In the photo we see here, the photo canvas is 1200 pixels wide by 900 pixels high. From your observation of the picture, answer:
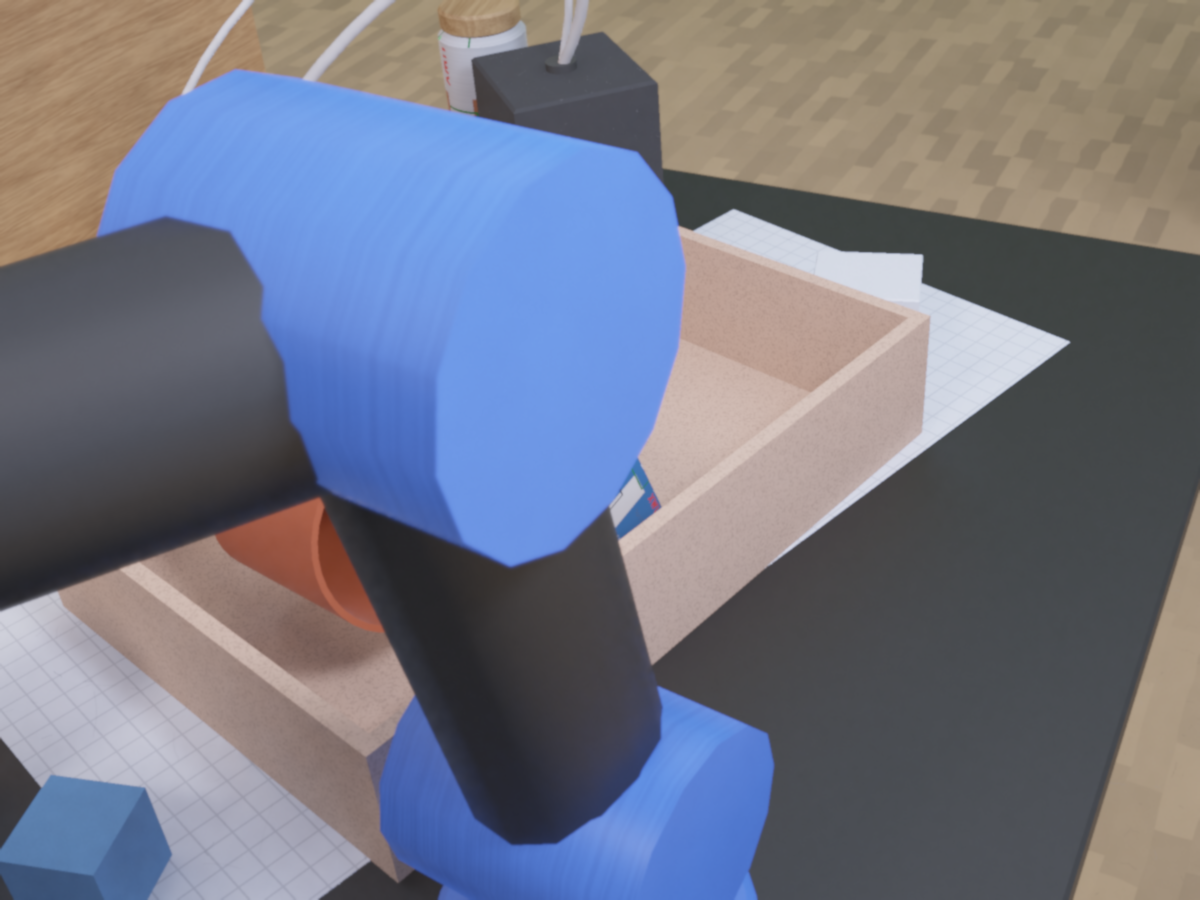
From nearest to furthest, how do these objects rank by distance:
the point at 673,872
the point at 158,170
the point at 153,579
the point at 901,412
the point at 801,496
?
the point at 158,170
the point at 673,872
the point at 153,579
the point at 801,496
the point at 901,412

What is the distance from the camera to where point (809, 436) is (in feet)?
2.253

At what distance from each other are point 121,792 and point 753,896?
25.0 cm

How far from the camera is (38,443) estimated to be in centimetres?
27.2

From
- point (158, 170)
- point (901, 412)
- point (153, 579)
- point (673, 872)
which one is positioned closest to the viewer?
point (158, 170)

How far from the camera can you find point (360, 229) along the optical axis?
0.273 meters

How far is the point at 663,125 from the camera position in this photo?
102.37 inches

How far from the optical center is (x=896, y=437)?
0.759 m

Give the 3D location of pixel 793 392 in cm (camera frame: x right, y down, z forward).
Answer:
(11.1, -3.3, 81.6)

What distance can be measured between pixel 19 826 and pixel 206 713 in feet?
0.335

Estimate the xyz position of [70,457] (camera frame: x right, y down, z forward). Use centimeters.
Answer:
(-10.2, 0.1, 27.5)

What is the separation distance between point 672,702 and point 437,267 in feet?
0.752

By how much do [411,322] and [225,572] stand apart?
1.625 ft

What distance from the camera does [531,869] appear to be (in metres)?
0.431

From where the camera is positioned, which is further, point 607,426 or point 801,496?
point 801,496

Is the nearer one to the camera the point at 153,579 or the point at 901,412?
the point at 153,579

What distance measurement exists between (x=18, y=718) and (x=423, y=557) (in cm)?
41.0

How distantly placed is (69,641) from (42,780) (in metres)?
0.089

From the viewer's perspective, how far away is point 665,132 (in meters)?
2.575

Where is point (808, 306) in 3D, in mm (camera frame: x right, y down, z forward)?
(115, -79, 782)

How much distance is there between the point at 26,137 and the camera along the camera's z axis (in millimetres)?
1017

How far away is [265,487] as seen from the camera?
296 millimetres
